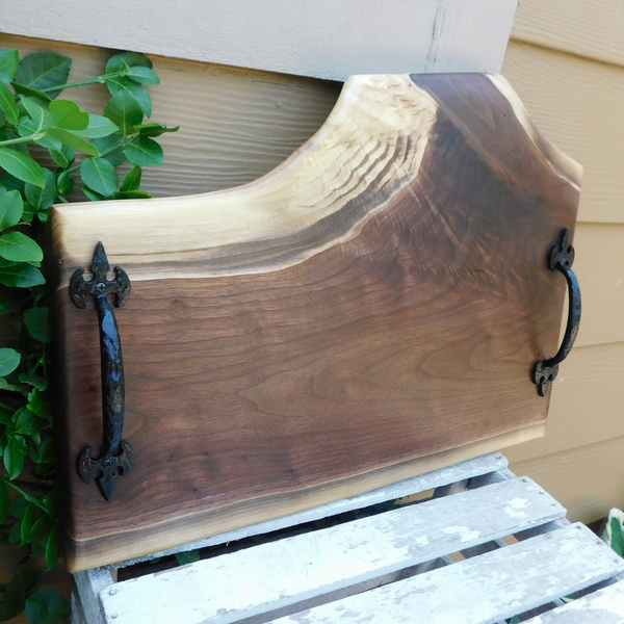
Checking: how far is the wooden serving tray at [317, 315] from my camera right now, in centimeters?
approximately 73.0 centimeters
